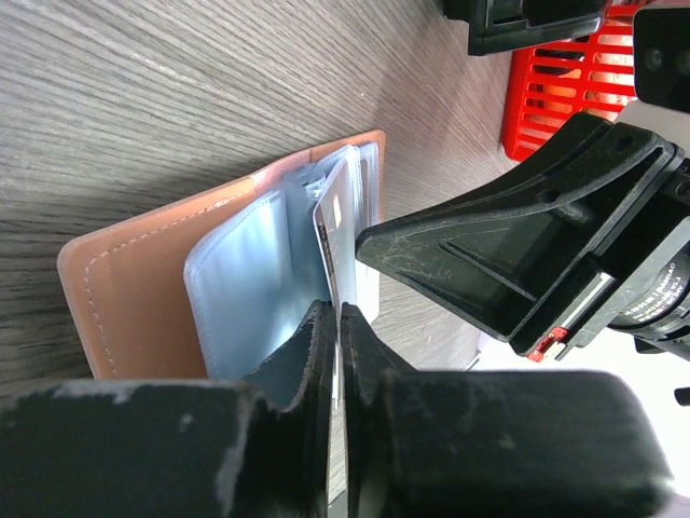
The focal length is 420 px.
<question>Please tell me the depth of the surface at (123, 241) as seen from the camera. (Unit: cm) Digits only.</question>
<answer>10.0</answer>
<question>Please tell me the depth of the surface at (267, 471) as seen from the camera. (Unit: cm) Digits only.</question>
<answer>4.2</answer>
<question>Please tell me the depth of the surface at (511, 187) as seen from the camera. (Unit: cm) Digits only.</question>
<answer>18.0</answer>
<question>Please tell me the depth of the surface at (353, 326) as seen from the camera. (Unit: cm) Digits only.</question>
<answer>11.6</answer>
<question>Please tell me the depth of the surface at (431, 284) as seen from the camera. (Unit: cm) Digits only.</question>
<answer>18.8</answer>
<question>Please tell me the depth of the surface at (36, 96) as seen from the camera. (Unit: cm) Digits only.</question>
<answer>8.1</answer>
